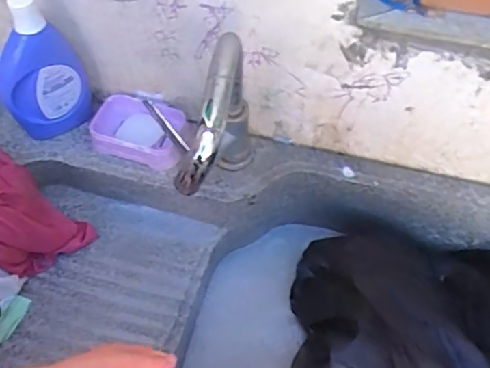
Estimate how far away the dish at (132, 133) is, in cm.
72.7
